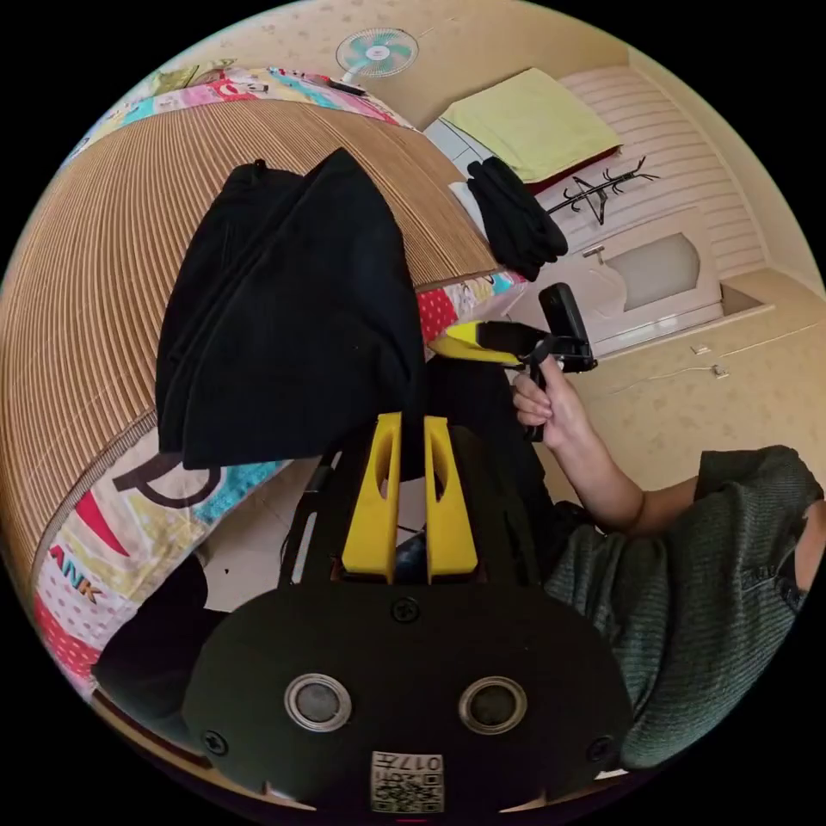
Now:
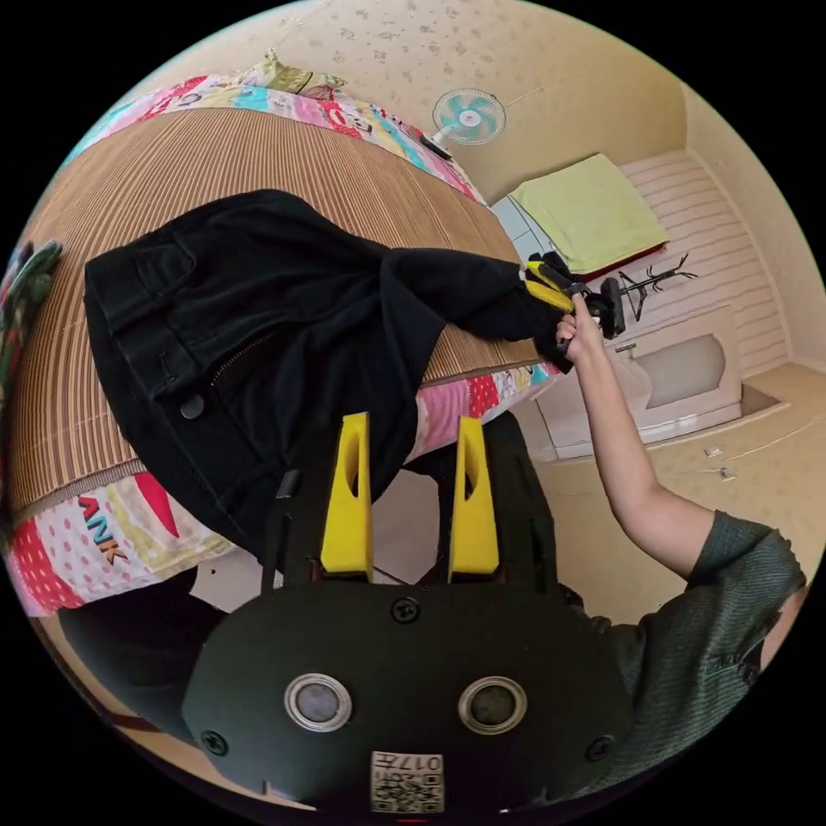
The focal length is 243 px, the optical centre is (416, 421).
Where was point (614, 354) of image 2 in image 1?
[582, 260]
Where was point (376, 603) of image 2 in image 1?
on the gripper
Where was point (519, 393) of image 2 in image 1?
[481, 305]
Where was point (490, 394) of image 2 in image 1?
[445, 310]
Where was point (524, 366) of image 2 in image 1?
[482, 276]
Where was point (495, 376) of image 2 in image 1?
[447, 290]
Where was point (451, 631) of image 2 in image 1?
on the gripper
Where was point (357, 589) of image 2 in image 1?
on the gripper
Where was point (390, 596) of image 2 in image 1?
on the gripper
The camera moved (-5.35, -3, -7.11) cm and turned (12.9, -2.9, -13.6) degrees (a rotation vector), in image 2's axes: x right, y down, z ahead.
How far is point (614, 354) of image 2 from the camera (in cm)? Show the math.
In image 1: (582, 260)
Lens distortion: too large to triangulate
Estimated depth ≈ 203.0 cm
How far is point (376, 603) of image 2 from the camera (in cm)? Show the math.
In image 1: it moves with the camera, so can't triangulate
Estimated depth ≈ 4.7 cm
